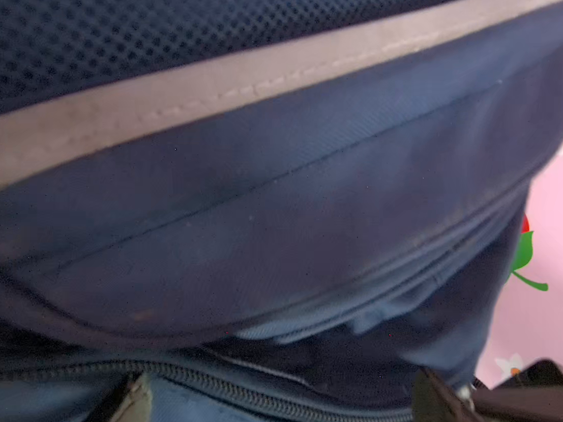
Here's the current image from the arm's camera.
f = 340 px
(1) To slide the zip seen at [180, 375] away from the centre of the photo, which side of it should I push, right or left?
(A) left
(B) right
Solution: (B) right
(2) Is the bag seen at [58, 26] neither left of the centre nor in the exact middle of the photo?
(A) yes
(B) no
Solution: (B) no
